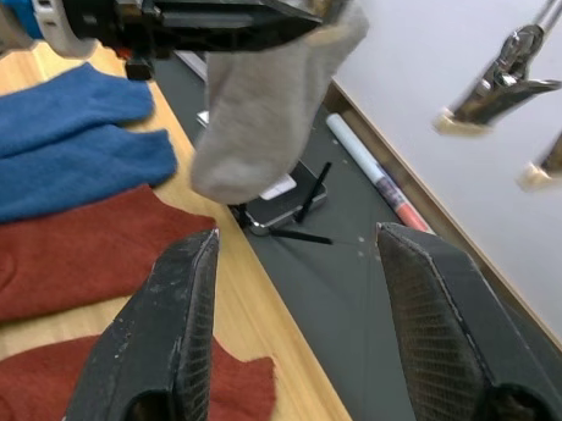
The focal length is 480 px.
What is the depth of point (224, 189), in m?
0.370
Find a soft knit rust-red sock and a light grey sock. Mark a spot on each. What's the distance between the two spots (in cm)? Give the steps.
Soft knit rust-red sock: pixel (86, 254), depth ~ 34.6 cm
Light grey sock: pixel (265, 94), depth ~ 30.1 cm
Offset in the image plane ~ 16.9 cm
Depth offset = 34.6 - 30.1 = 4.5 cm
Distance = sqrt(offset in the image plane**2 + depth offset**2) = sqrt(16.9**2 + 4.5**2) = 17.5 cm
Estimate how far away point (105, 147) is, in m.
0.415
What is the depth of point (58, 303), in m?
0.322
